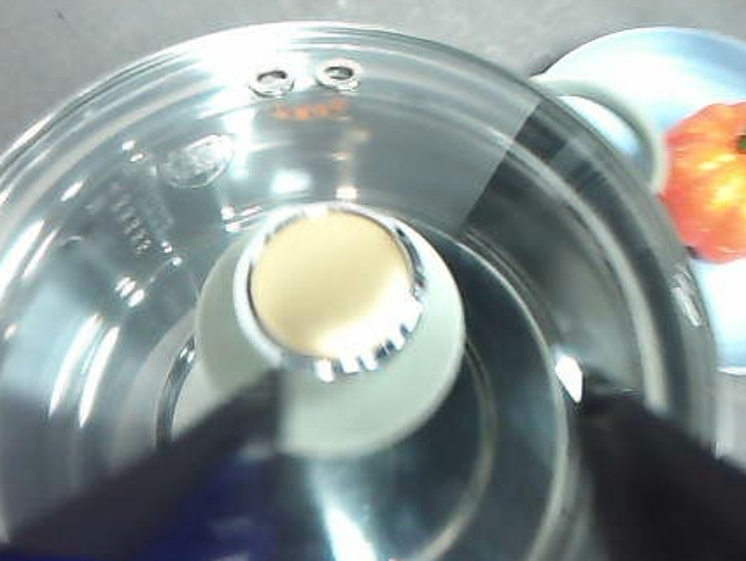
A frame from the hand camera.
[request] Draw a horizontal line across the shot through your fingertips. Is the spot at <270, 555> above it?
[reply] no
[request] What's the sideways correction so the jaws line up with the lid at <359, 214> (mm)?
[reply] left 17 mm
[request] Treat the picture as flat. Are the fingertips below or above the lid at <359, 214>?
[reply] below
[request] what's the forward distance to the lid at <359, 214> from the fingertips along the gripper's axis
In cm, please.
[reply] roughly 6.9 cm
